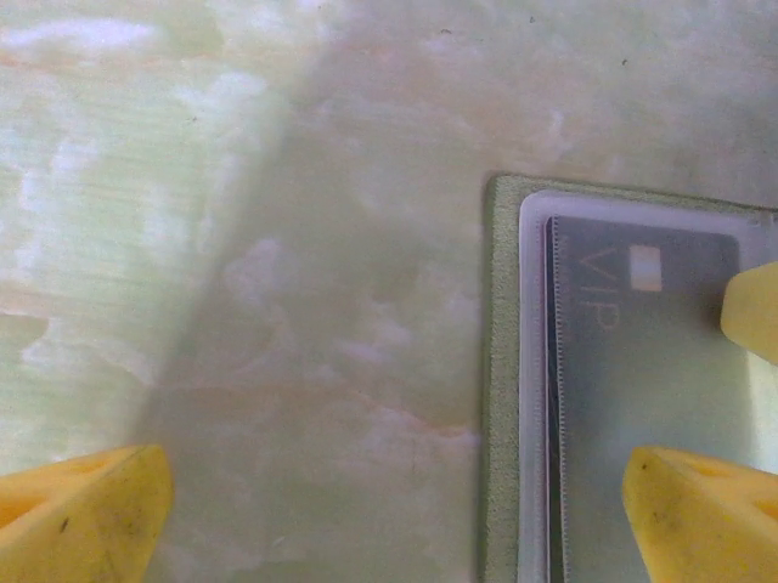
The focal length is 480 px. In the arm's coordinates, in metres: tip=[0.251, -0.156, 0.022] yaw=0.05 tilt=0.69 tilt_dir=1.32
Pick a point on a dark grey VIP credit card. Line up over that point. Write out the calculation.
Dark grey VIP credit card: at (644, 369)
Spot straight below the gripper: (383, 432)
Gap right in the picture ≈ 0.068 m
Gap up in the picture ≈ 0.014 m
Picture right, in the arm's axes = (cos(yaw), sin(yaw)) = (cos(0.05), sin(0.05)) = (0.999, 0.050)
Picture up, in the arm's axes = (-sin(yaw), cos(yaw)) = (-0.050, 0.999)
Move = gap right * picture right + gap up * picture up = 0.068 * (0.999, 0.050) + 0.014 * (-0.050, 0.999) = (0.067, 0.017) m
Target = tip + move = (0.251, -0.156) + (0.067, 0.017) = (0.318, -0.139) m
Length of the move = sqrt(0.067^2 + 0.017^2) = 0.069 m
Lined up already (within 0.02 m)? 0.069 >= 0.02, so no
